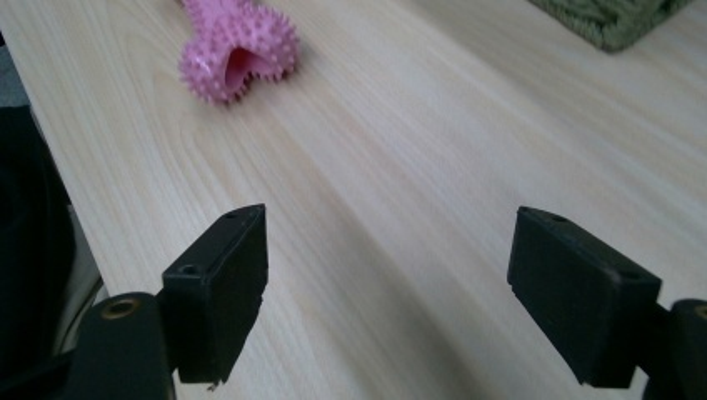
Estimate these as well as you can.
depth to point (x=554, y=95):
15.8 centimeters
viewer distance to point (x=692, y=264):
12.6 centimeters
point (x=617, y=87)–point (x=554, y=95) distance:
2.6 centimeters
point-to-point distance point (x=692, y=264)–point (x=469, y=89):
10.6 centimeters
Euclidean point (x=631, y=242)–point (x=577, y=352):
8.2 centimeters
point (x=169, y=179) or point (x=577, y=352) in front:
Point (x=577, y=352)
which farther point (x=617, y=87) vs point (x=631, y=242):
Point (x=617, y=87)
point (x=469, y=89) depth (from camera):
16.6 centimeters
